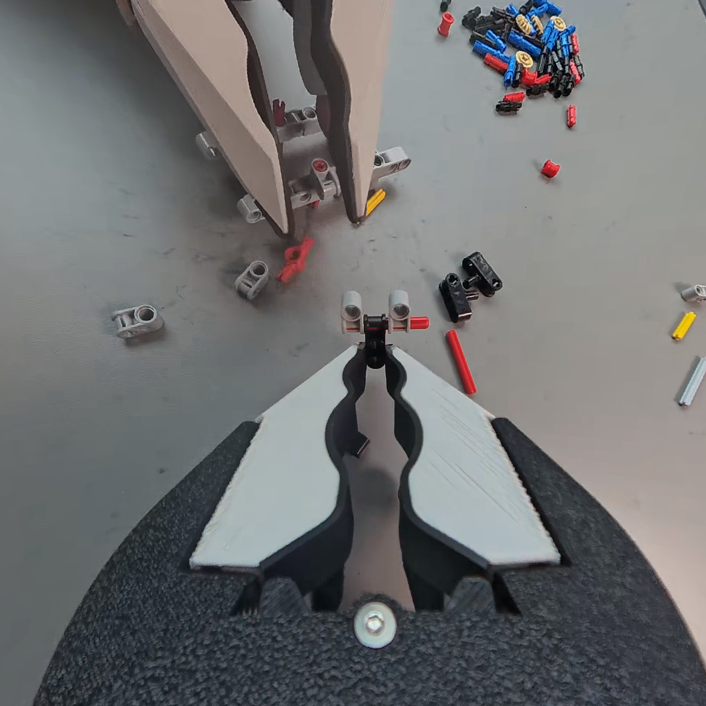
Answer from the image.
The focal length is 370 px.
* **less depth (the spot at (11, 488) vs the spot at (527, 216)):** The spot at (11, 488)
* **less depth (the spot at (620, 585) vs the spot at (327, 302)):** The spot at (620, 585)
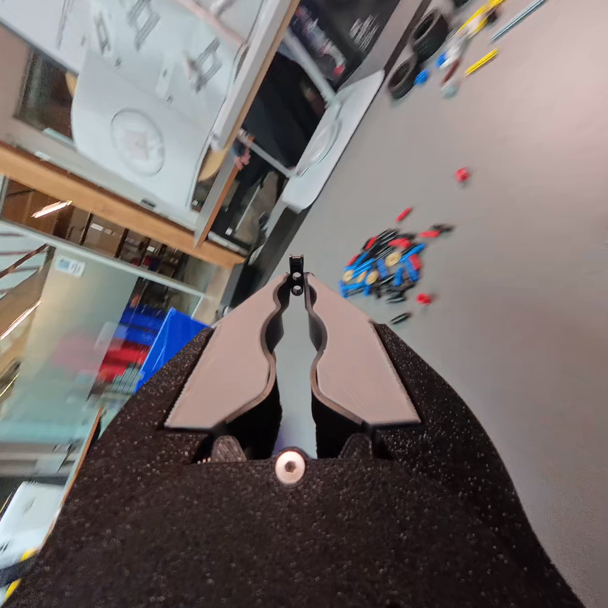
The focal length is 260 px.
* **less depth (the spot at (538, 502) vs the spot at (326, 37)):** The spot at (538, 502)
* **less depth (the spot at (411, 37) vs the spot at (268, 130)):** The spot at (411, 37)
